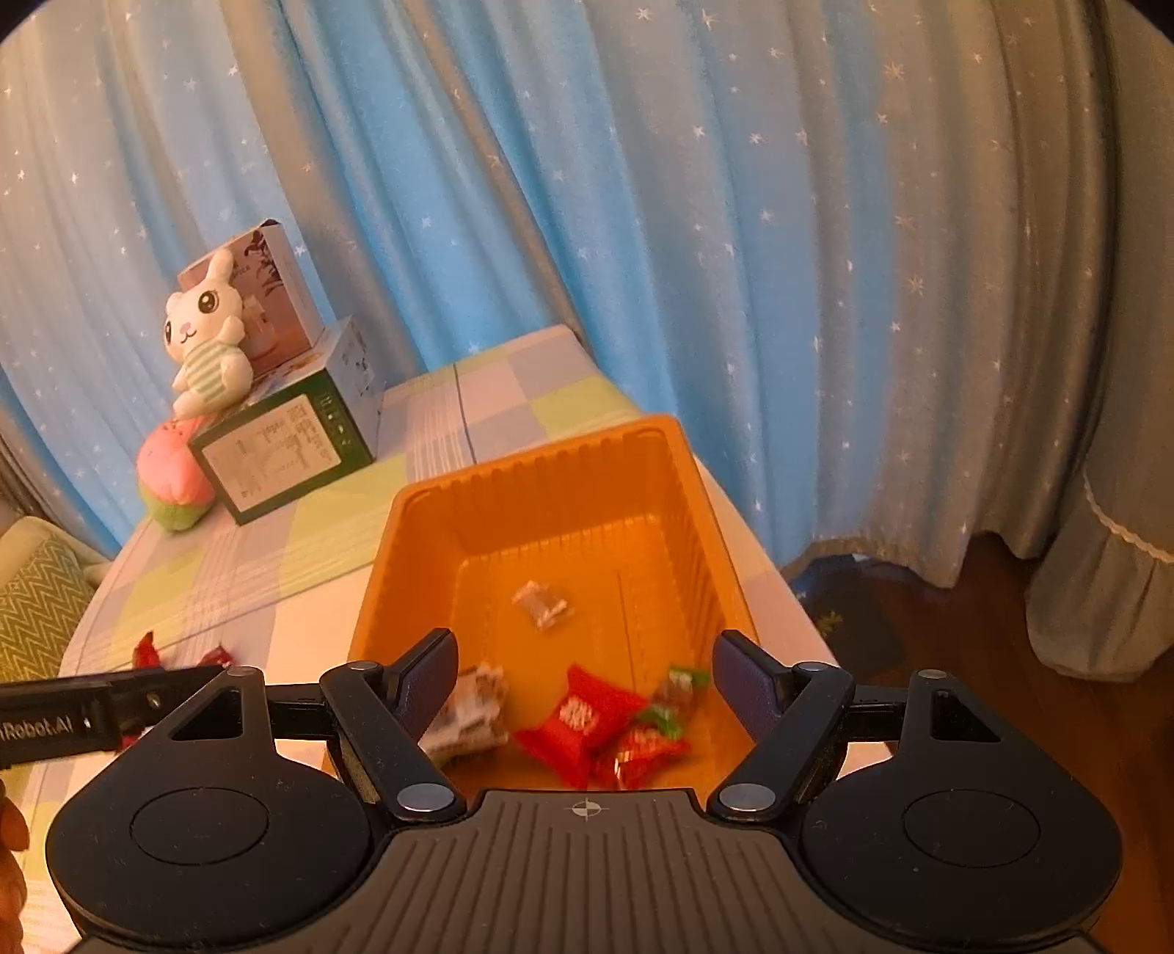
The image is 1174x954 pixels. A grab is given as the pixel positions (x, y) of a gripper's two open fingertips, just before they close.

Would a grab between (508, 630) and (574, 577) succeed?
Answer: Yes

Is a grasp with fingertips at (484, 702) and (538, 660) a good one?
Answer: No

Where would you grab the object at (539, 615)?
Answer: [[515, 623], [566, 583]]

